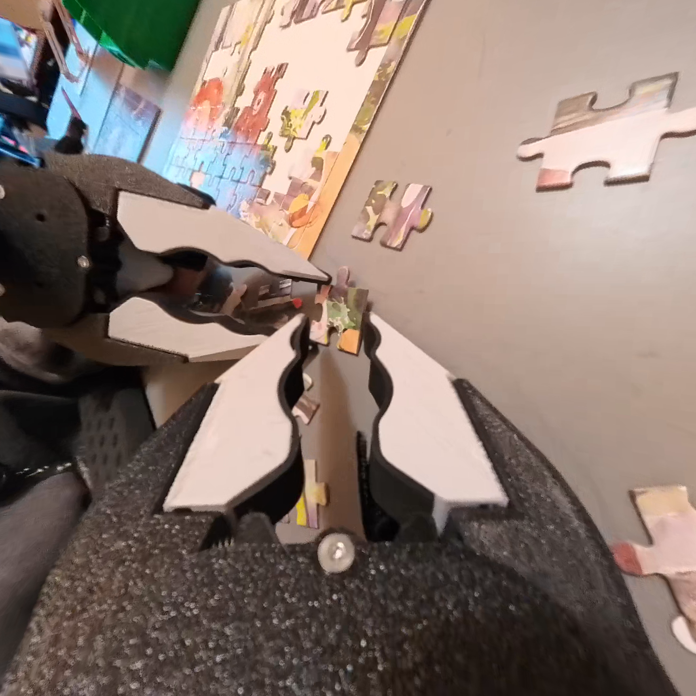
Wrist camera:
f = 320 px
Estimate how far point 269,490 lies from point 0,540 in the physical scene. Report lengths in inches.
12 in
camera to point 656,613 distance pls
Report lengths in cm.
9 cm
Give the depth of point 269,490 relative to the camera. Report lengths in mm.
67 mm
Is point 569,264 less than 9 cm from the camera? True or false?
false
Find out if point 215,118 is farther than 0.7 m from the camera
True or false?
false
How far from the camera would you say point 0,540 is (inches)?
9 in
